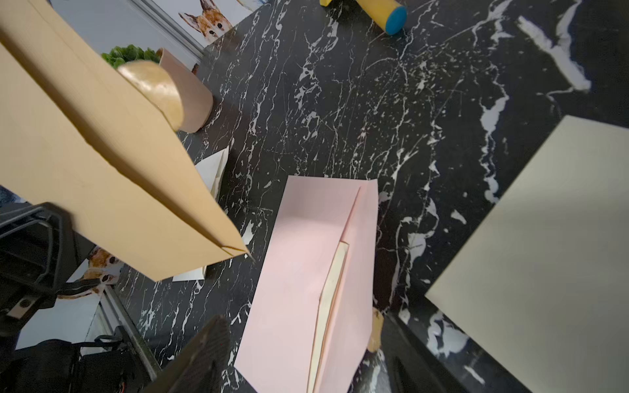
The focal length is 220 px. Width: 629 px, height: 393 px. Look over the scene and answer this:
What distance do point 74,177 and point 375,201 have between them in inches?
8.63

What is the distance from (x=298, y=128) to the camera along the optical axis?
11.86 inches

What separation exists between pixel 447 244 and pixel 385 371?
0.326ft

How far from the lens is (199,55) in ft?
2.323

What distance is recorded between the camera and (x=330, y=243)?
219 mm

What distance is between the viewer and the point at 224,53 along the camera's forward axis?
0.560m

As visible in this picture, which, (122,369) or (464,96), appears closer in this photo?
(464,96)

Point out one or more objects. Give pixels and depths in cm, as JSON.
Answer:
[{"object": "pink envelope", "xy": [299, 258], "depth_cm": 23.8}, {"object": "letter paper", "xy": [331, 289], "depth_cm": 20.6}, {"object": "loose cream sheet", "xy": [544, 255], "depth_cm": 13.2}]

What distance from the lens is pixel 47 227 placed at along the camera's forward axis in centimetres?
15.4

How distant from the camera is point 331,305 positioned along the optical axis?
20.2cm

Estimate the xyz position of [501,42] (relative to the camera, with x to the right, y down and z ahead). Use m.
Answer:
(0.161, -0.120, 0.180)

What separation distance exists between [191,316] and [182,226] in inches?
9.46

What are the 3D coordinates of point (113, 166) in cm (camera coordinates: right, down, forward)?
(-11.5, -1.8, 13.2)

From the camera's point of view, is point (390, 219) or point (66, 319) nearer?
point (390, 219)

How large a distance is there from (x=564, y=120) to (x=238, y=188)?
346 millimetres

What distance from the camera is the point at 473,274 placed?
0.489 ft

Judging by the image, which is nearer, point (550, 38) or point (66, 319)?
point (550, 38)

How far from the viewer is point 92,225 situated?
16.3 centimetres
